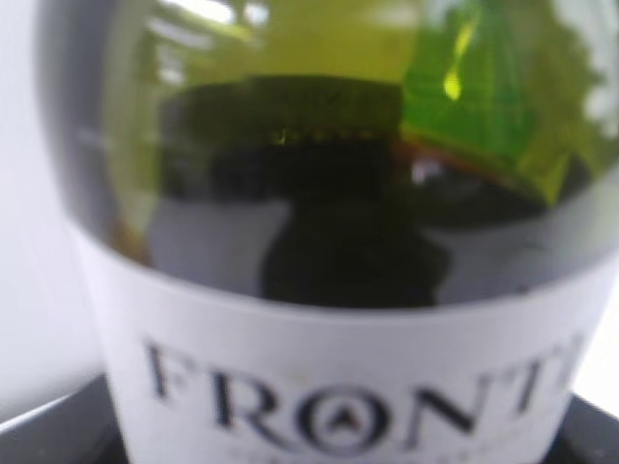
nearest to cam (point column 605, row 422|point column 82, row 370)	point column 605, row 422
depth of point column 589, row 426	0.069 m
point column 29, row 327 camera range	0.248 m
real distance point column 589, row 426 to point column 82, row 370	0.271 m
